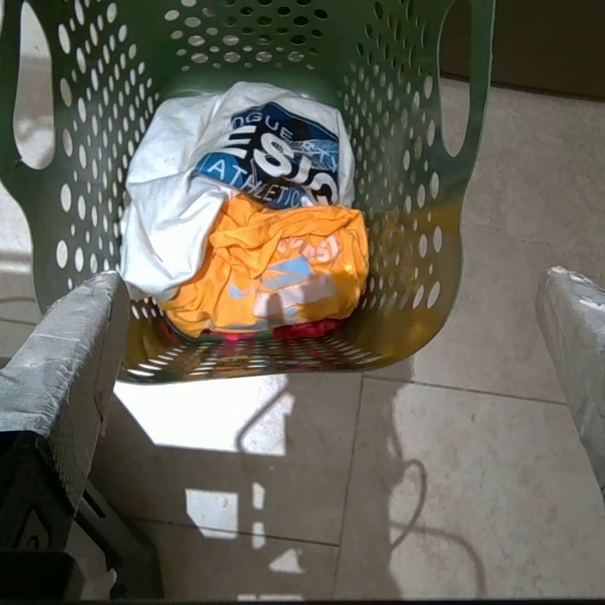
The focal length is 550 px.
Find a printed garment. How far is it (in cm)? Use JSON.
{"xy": [284, 270], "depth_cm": 51.0}
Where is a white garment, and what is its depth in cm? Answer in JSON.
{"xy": [197, 130], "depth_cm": 54.5}
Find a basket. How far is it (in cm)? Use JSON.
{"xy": [140, 52], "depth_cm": 54.1}
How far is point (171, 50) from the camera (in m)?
0.586
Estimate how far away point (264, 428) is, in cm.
64.5
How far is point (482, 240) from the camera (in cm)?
67.0
